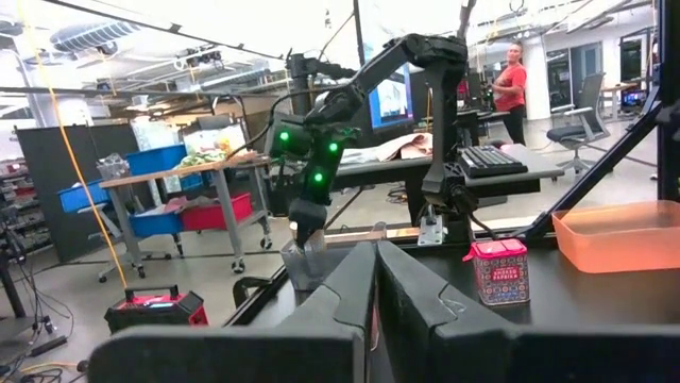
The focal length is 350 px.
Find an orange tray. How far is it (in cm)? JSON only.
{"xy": [614, 238], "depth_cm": 50.6}
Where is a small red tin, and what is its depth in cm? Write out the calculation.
Pixel: (499, 255)
Endpoints: (493, 241), (499, 303)
Span in the image = sqrt((499 - 493)^2 + (303 - 241)^2) = 62 px
Physical span: about 8.8 cm
Depth = focal length * physical span / span in the image = 350 * 8.8 / 62 = 49.7 cm
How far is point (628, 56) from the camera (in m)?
3.926
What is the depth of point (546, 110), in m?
4.136
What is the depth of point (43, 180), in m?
3.912
